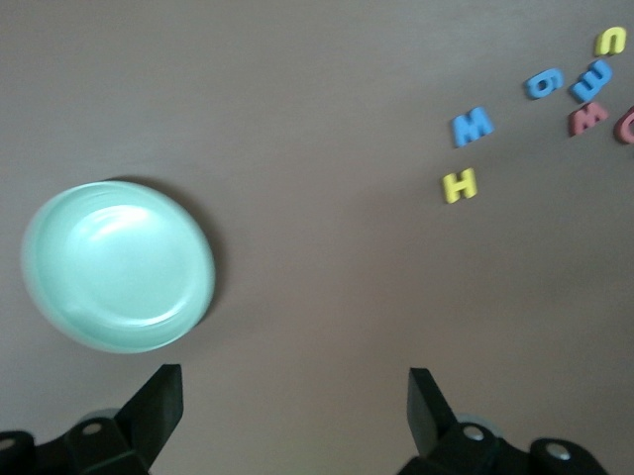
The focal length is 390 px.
Input: Which direction, right or left, would a robot push the pale mint plate at pixel (120,271) to get it to the blue letter at pixel (472,126)?
Output: right
Input: In the picture, would the pale mint plate at pixel (120,271) be moved right or left to get to the yellow letter at pixel (452,185)?
Output: right
Input: Tell me whether the pale mint plate at pixel (120,271) needs to go down or up in the image to reach the blue letter at pixel (472,126).
Output: up
Input: To drag the pale mint plate at pixel (120,271) across to the yellow letter at pixel (452,185), does it go up or down in the image?
Output: up
